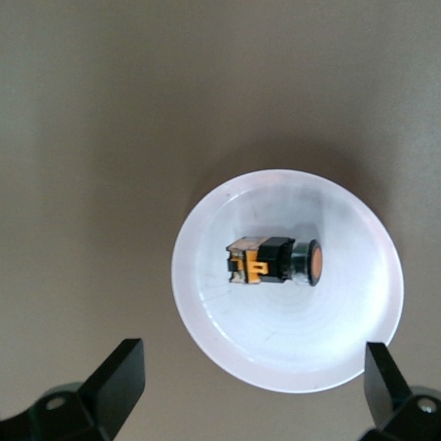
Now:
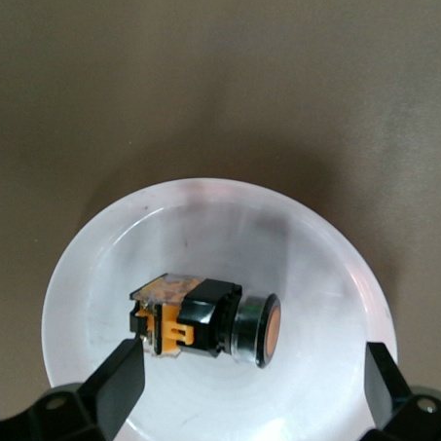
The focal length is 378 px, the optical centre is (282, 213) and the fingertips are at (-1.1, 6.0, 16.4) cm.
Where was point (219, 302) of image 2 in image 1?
[280, 247]
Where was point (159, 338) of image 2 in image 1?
[246, 272]
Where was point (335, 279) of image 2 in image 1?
[357, 229]
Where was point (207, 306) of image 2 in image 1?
[273, 250]
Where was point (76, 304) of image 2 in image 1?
[190, 263]
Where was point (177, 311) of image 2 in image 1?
[256, 254]
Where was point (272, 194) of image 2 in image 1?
[309, 175]
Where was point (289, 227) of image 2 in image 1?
[322, 196]
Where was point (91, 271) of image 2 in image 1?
[198, 240]
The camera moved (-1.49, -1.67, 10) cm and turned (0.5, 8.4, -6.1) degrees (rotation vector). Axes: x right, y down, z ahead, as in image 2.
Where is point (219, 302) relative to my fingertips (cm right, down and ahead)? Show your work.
In image 1: (280, 247)
Lens distortion: small
With the camera's turn undone = (280, 247) rotated by (-0.5, -8.4, 6.1) degrees = (220, 247)
Shift in y = 247 - 302 = -55 px
Pixels from centre = 247 - 213 = 34 px
Depth = (focal length * move down - pixels from centre * move ahead) / shift = (378 * (-1.67) - 34 * 10) / (-55) = (-631.26 - 340) / (-55) = -971.26 / (-55) = 17.7 cm
Right of the camera = (x - centre x) * depth / focal length = (219 - 282) * 17.7 / 378 = -2.9 cm
Down from the camera = (y - centre y) * depth / focal length = (302 - 213) * 17.7 / 378 = 4.2 cm
Offset = (right, down, depth) - fingertips = (-2.9, 4.2, 17.7) - (-1.1, 6.0, 16.4) = (-1.8, -1.8, 1.3) cm
Between the fingers? no
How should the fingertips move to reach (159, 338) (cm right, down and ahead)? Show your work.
In image 1: (246, 272)
Lens distortion: small
With the camera's turn undone = (246, 272) rotated by (-0.5, -8.4, 6.1) degrees = (182, 270)
Shift in y = 270 - 338 = -68 px
Pixels from centre = 270 - 213 = 57 px
Depth = (focal length * move down - pixels from centre * move ahead) / shift = (378 * (-1.67) - 57 * 10) / (-68) = (-631.26 - 570) / (-68) = -1201.26 / (-68) = 17.7 cm
Right of the camera = (x - centre x) * depth / focal length = (159 - 282) * 17.7 / 378 = -5.8 cm
Down from the camera = (y - centre y) * depth / focal length = (338 - 213) * 17.7 / 378 = 5.9 cm
Offset = (right, down, depth) - fingertips = (-5.8, 5.9, 17.7) - (-1.1, 6.0, 16.4) = (-4.7, -0.1, 1.3) cm
Between the fingers? maybe
